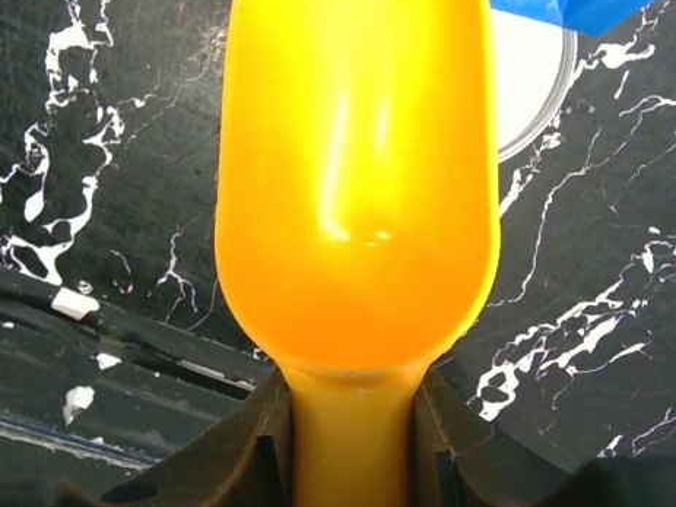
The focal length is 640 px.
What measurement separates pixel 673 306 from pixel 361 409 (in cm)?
25.7

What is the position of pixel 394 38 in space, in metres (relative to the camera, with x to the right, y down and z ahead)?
(0.014, -0.050, 0.151)

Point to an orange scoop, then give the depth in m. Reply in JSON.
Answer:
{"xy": [356, 154], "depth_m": 0.149}

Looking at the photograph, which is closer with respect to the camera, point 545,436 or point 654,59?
point 654,59

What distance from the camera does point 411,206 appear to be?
143mm

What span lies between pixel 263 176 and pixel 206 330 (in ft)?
0.582

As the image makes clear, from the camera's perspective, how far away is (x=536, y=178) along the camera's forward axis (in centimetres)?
27.2

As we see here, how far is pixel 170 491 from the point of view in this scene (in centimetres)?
7.1

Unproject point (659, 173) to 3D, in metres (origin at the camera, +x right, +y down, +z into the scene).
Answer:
(0.141, -0.035, 0.273)

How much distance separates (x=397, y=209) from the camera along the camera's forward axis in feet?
0.471

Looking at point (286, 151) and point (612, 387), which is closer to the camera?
point (286, 151)

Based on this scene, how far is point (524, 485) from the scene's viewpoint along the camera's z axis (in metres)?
0.071

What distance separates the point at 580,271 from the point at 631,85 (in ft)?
0.289

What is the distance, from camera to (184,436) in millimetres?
343

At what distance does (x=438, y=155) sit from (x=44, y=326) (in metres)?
0.239

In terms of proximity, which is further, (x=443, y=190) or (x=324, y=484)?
(x=443, y=190)

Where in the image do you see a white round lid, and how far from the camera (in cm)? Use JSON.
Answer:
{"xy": [532, 78], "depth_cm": 24.5}

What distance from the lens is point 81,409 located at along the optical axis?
1.081 ft

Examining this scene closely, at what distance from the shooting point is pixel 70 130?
0.832 ft
